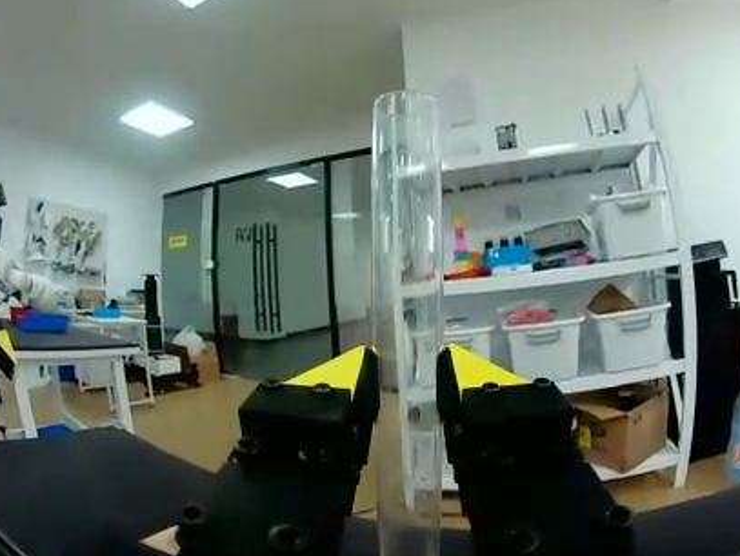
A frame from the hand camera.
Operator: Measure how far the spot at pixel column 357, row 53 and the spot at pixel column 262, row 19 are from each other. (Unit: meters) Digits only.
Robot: 0.75
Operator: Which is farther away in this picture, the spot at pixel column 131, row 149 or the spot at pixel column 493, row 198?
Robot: spot at pixel column 131, row 149
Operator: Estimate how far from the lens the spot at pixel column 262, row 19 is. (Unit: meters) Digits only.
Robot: 1.96
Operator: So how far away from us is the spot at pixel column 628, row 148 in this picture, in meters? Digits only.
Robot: 1.21
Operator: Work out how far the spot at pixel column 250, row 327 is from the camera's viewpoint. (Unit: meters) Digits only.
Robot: 4.08
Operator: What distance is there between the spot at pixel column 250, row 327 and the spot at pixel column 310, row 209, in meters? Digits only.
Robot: 1.47
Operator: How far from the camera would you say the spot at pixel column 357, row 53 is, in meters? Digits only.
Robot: 2.39
